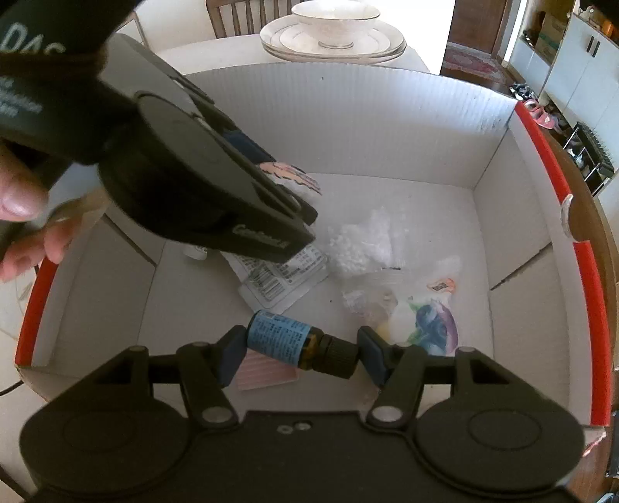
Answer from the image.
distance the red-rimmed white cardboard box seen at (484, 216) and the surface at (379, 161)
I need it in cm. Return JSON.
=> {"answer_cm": 9.7}
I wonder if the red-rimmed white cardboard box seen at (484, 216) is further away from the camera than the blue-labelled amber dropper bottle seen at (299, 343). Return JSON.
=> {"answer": true}
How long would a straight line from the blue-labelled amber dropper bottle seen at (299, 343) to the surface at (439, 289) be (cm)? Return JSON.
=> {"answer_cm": 8.7}
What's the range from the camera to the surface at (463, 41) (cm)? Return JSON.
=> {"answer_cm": 166.5}
